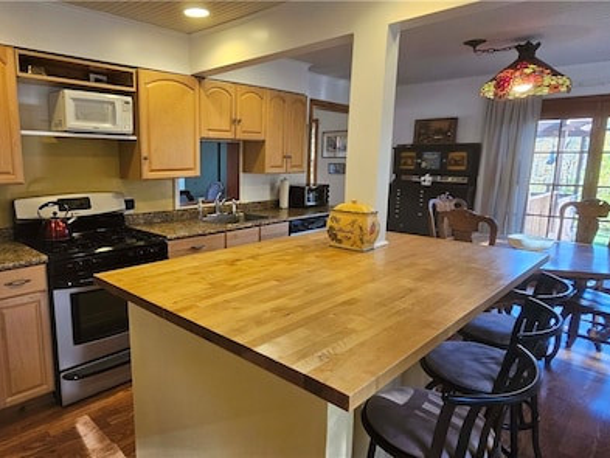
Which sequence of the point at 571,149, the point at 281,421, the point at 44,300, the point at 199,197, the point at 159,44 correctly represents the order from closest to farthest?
the point at 281,421 < the point at 44,300 < the point at 159,44 < the point at 199,197 < the point at 571,149

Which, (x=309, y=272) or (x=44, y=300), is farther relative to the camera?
(x=44, y=300)

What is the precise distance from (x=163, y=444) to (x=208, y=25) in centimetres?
251

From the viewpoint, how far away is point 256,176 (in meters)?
3.99

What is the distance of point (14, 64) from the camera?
209 cm

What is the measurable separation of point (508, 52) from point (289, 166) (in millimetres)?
2017

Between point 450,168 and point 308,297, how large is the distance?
3993 mm

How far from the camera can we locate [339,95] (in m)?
4.79

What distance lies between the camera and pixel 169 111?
9.41 ft

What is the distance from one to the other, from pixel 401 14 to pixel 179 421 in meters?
1.91

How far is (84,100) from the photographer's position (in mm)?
2329

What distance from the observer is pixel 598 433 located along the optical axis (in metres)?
2.36

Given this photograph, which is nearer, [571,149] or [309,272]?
[309,272]

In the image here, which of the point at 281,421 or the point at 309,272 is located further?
the point at 309,272

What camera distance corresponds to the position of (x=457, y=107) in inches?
199

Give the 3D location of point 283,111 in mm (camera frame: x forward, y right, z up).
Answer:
(3803, -215, 1064)

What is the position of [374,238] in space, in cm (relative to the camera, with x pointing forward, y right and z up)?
(200, 30, -4)

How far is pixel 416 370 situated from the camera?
184 centimetres

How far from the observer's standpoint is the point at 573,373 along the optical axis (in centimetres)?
299

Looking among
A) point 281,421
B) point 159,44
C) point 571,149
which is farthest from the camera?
point 571,149

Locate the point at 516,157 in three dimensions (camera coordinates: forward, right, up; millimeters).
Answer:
(4657, 2078, 722)

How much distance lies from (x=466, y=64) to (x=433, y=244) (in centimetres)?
272

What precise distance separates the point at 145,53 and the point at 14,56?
833 millimetres
